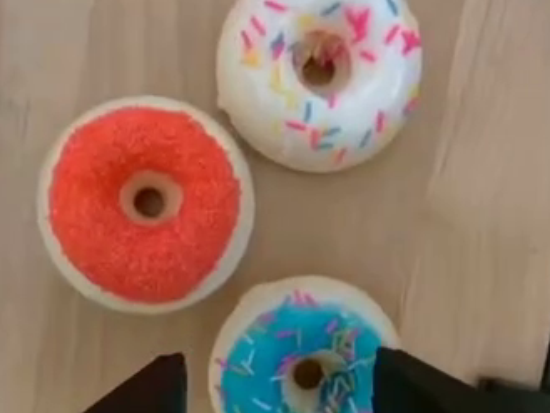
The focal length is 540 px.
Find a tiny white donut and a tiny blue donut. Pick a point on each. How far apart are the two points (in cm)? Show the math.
Tiny white donut: at (318, 47), depth ≈ 13.0 cm
Tiny blue donut: at (305, 333), depth ≈ 13.1 cm
Difference in the image plane ≈ 6.9 cm
Depth difference = 13.1 - 13.0 = 0.1 cm
Straight-line distance = sqrt(difference in the image plane^2 + depth difference^2) = sqrt(6.9^2 + 0.1^2) = 6.9 cm
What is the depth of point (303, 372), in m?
0.137
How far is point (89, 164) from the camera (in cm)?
12.1
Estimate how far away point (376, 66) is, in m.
0.127
